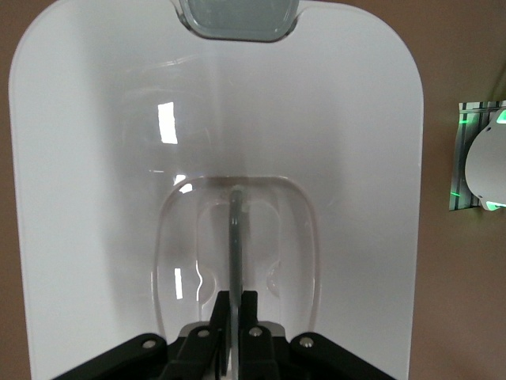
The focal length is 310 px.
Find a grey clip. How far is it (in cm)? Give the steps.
Pixel: (237, 17)
Edge pixels: (180, 21), (296, 21)
Size in pixels = 296 - 180 = 116 px
Actual size ≈ 6.3 cm
Distance = focal length × actual size / size in pixels = 310 × 6.3 / 116 = 16.8 cm
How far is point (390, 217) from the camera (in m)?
0.196
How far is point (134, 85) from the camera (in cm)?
16.9
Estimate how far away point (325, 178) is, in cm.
19.0
